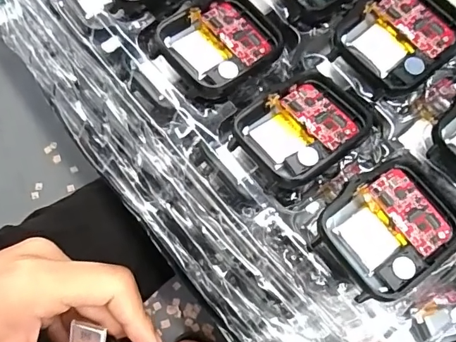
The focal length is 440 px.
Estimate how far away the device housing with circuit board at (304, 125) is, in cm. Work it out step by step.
Edge pixels: (259, 170), (351, 96)
Real span ≈ 4.3 cm
Apparent span = √((351 - 259)² + (170 - 96)²) = 118 px
Distance from the camera = focal length · real span / apparent span = 440 · 4.3 / 118 = 16.0 cm
